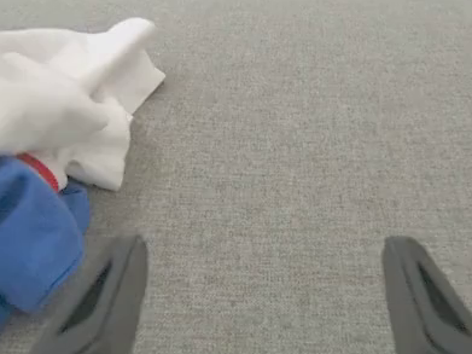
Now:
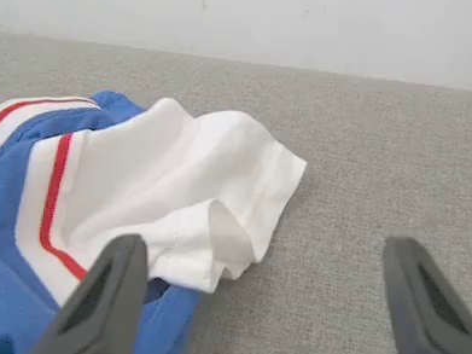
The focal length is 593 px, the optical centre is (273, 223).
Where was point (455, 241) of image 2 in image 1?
[291, 105]
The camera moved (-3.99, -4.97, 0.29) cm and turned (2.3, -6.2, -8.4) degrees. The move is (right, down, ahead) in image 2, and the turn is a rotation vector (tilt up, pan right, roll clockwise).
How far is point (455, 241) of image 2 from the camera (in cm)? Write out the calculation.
Match in image 1: (291, 105)
Lens distortion: small
Corrected for the turn = (291, 105) rotated by (-2.3, 6.2, 8.4) degrees = (371, 137)
Shift in y = 137 - 241 = -104 px
Pixels from centre = 137 - 223 = -86 px
Depth = (focal length · move down - pixels from centre · move ahead) / shift = (593 · (-4.97) - (-86) · 0.29) / (-104) = (-2947.21 - (-24.94)) / (-104) = -2922.27 / (-104) = 28.1 cm
